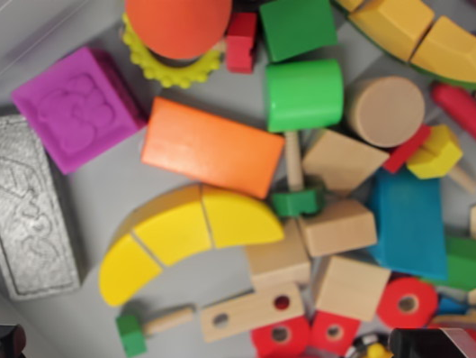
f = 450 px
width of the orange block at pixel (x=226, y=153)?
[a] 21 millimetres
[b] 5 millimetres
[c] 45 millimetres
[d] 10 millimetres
[c]
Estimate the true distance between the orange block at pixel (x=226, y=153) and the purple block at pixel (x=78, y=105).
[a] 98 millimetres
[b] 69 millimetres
[a]
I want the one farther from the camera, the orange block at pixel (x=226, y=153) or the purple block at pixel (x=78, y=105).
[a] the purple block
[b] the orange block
[b]
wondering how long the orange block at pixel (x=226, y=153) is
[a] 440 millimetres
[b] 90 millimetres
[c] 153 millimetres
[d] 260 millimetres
[b]
